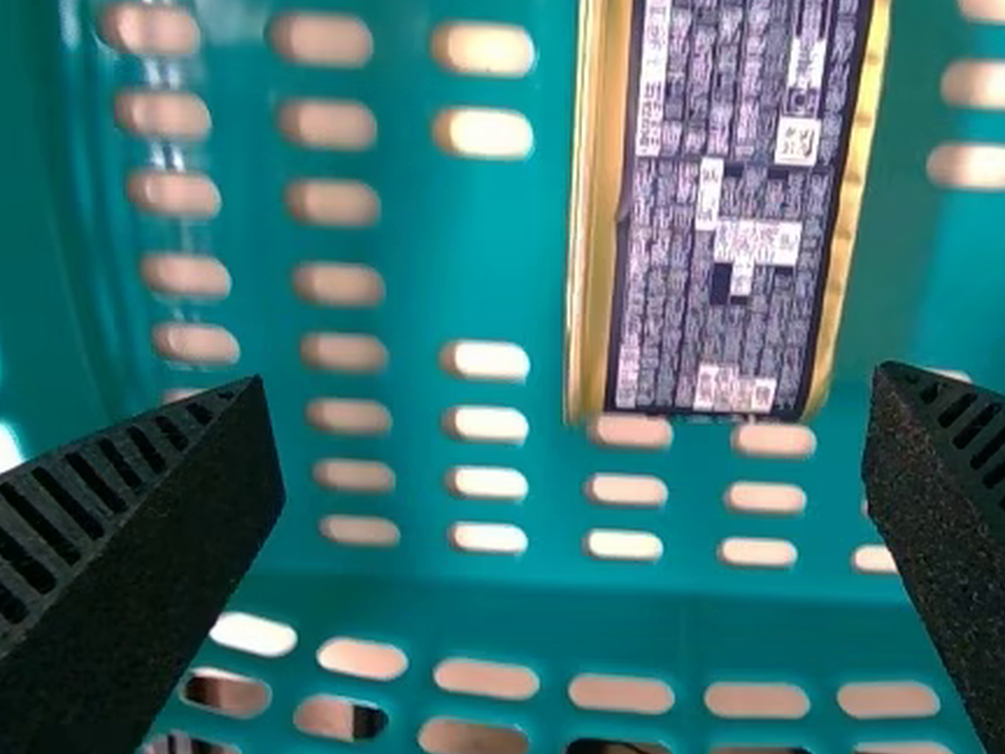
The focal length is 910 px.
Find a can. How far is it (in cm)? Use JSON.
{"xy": [731, 22], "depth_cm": 14.6}
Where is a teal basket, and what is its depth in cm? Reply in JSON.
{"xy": [233, 84], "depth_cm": 20.0}
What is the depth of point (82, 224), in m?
0.212
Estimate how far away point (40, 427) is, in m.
0.213
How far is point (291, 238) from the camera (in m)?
0.214
